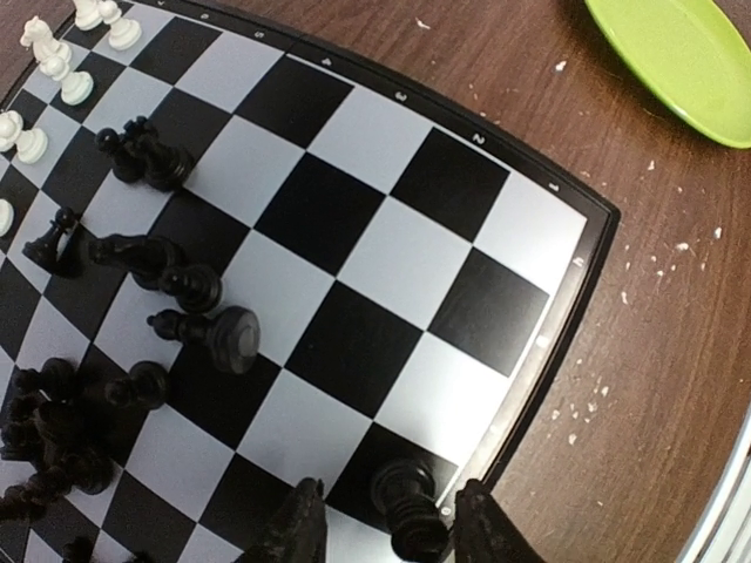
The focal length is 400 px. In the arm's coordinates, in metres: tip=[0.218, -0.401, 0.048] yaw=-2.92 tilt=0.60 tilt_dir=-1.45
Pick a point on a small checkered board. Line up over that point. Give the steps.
Small checkered board: pixel (413, 257)
Going straight down, the gripper lands at: (390, 498)
Gap right in the image: about 0.008 m
Gap up in the image: about 0.068 m
Image right, in the arm's axes = (cos(yaw), sin(yaw)) = (cos(-2.92), sin(-2.92)) = (-0.976, -0.220)
Image up, in the arm's axes = (-sin(yaw), cos(yaw)) = (0.220, -0.976)
Move = gap right * image right + gap up * image up = 0.008 * (-0.976, -0.220) + 0.068 * (0.220, -0.976) = (0.007, -0.068) m
Goal = tip + move = (0.218, -0.401) + (0.007, -0.068) = (0.225, -0.469) m
Distance to move = sqrt(0.007^2 + (-0.068)^2) = 0.068 m
Lined up already (within 0.02 m)? 0.068 >= 0.02, so no
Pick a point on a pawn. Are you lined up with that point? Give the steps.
Pawn: pixel (144, 389)
Going straight down, the gripper lands at: (390, 498)
Gap right in the image: about -0.073 m
Gap up in the image: about 0.025 m
Image right, in the arm's axes = (cos(yaw), sin(yaw)) = (cos(-2.92), sin(-2.92)) = (-0.976, -0.220)
Image up, in the arm's axes = (-sin(yaw), cos(yaw)) = (0.220, -0.976)
Move = gap right * image right + gap up * image up = -0.073 * (-0.976, -0.220) + 0.025 * (0.220, -0.976) = (0.077, -0.008) m
Goal = tip + move = (0.218, -0.401) + (0.077, -0.008) = (0.295, -0.409) m
Distance to move = sqrt(0.077^2 + (-0.008)^2) = 0.077 m
Lined up (within 0.02 m)? 0.077 >= 0.02, so no
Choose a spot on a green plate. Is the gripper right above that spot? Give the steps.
Green plate: pixel (682, 46)
Going straight down, the gripper lands at: (390, 498)
Gap right in the image: about 0.181 m
Gap up in the image: about 0.213 m
Image right, in the arm's axes = (cos(yaw), sin(yaw)) = (cos(-2.92), sin(-2.92)) = (-0.976, -0.220)
Image up, in the arm's axes = (-sin(yaw), cos(yaw)) = (0.220, -0.976)
Move = gap right * image right + gap up * image up = 0.181 * (-0.976, -0.220) + 0.213 * (0.220, -0.976) = (-0.130, -0.248) m
Goal = tip + move = (0.218, -0.401) + (-0.130, -0.248) = (0.088, -0.649) m
Distance to move = sqrt((-0.130)^2 + (-0.248)^2) = 0.280 m
Lined up (within 0.02 m)? 0.280 >= 0.02, so no
